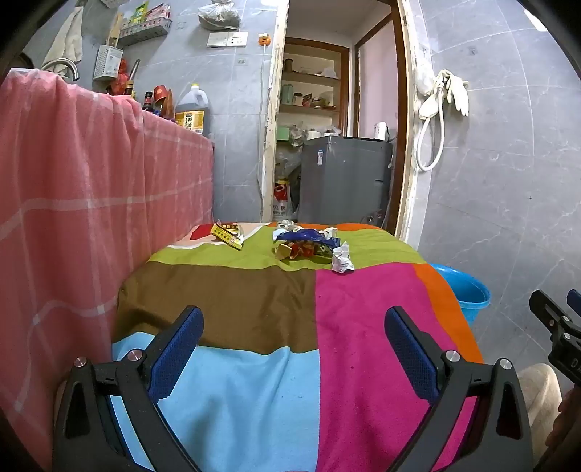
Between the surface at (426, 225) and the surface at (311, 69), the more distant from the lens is the surface at (311, 69).
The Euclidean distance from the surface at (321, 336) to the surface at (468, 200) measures 96.1 cm.
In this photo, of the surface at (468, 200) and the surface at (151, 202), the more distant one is the surface at (468, 200).
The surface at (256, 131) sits 80.9 cm from the camera.
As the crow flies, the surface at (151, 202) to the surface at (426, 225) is 120.6 cm.
